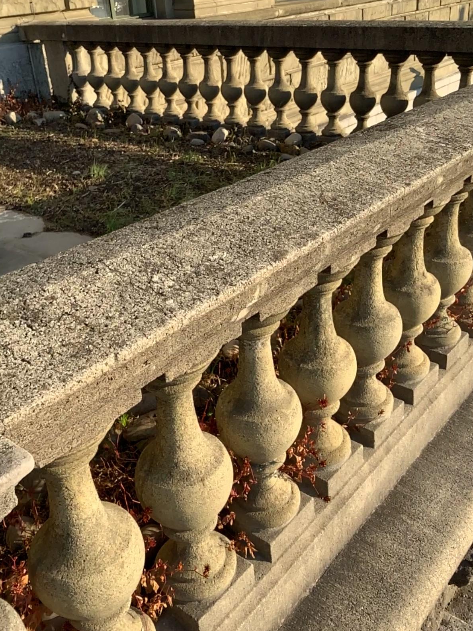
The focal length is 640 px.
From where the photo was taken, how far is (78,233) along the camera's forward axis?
3308mm

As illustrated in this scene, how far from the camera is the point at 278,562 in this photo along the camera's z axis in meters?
1.59

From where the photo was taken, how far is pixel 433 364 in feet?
7.16

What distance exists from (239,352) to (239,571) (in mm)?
513

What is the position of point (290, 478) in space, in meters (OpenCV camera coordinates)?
(0.14, 0.43, 1.70)

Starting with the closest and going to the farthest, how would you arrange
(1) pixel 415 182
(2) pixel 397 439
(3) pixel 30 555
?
(3) pixel 30 555 → (1) pixel 415 182 → (2) pixel 397 439

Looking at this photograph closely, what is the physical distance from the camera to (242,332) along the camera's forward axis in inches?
53.1

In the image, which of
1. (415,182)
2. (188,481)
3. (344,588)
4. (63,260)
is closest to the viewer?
(63,260)

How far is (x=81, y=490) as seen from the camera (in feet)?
3.53

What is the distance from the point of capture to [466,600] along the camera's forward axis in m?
2.48

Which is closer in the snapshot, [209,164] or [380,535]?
[380,535]

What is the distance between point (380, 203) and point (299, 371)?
1.63 ft

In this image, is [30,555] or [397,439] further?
[397,439]

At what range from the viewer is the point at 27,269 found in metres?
1.02

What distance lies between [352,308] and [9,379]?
4.06ft

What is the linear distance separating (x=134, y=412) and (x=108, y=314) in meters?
0.65

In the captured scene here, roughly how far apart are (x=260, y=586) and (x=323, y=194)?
933 mm

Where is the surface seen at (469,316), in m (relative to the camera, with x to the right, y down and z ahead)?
(0.87, 0.01, 2.37)

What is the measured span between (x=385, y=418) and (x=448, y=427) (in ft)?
1.50

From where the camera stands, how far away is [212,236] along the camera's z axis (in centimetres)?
111

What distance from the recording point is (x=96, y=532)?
1109 mm

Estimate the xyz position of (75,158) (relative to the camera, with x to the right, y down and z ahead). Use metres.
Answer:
(-1.15, -1.12, 4.51)

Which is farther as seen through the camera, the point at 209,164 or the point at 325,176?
the point at 209,164
